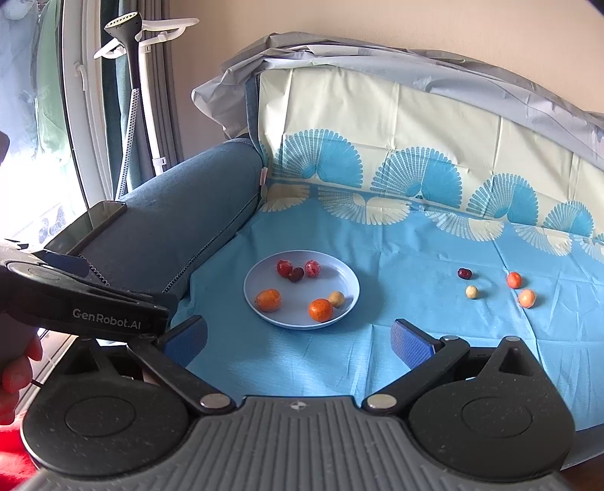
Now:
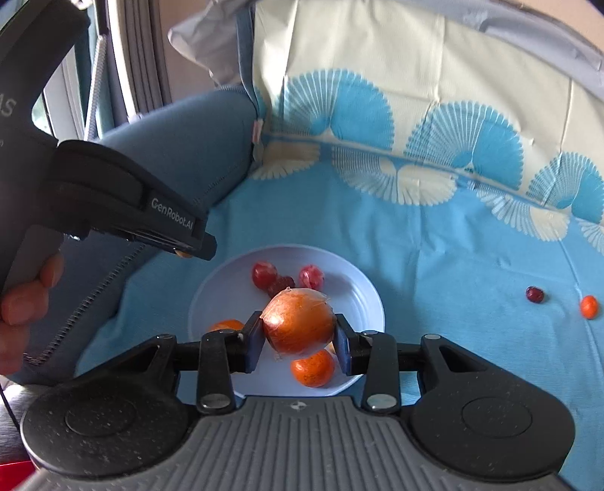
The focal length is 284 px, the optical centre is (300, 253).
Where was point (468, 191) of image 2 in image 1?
[419, 212]
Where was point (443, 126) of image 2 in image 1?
[398, 167]
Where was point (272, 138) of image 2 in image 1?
[274, 181]
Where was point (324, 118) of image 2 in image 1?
[312, 165]
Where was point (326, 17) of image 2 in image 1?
[313, 88]
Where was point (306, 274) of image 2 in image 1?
[309, 265]
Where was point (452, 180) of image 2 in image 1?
[406, 205]
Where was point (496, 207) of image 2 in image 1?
[440, 221]
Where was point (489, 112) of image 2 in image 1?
[432, 153]
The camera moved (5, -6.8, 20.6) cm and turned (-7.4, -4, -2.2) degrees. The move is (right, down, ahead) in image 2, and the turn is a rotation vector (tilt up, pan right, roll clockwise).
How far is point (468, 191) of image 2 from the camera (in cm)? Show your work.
Same point in image 1: (419, 212)
Lens distortion: too large to triangulate
Depth ~ 49.0 cm
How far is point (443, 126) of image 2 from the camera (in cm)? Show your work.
Same point in image 1: (398, 167)
Lens distortion: too large to triangulate
Depth ~ 47.4 cm
